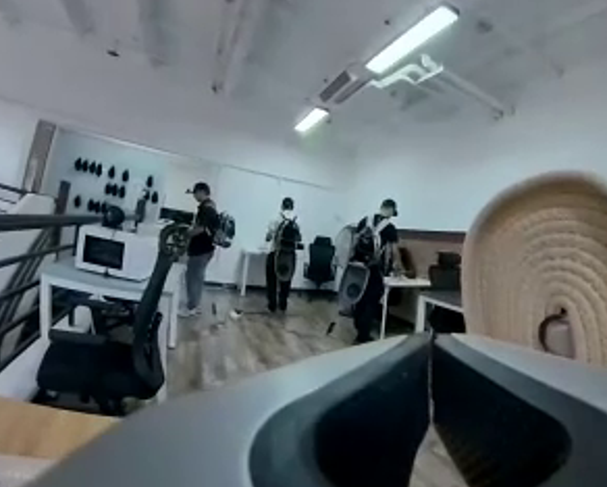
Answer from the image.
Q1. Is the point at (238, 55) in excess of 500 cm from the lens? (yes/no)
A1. no

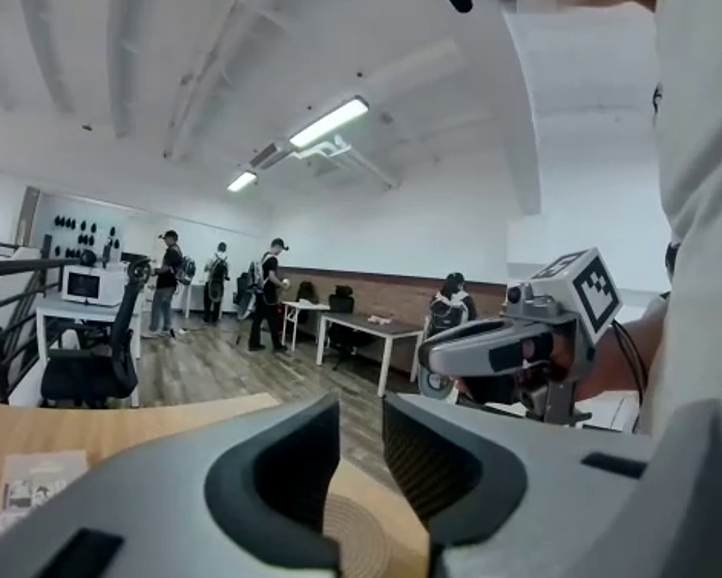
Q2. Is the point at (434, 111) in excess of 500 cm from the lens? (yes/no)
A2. no

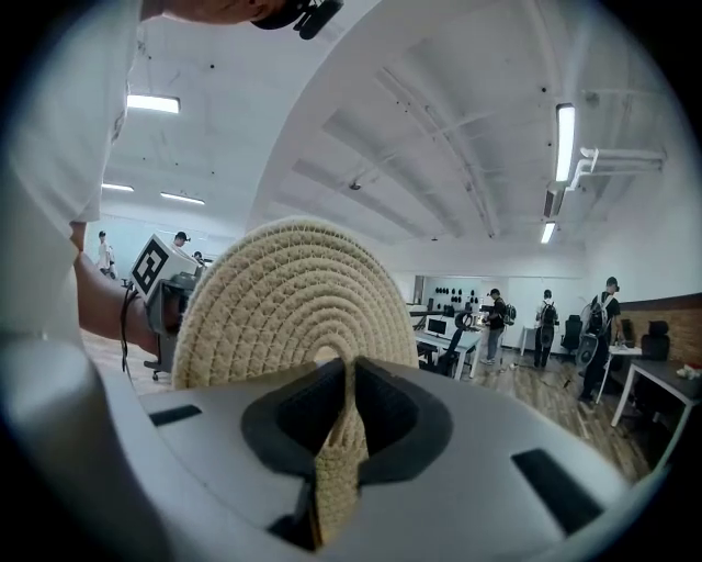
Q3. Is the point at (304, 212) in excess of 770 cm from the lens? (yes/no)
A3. no

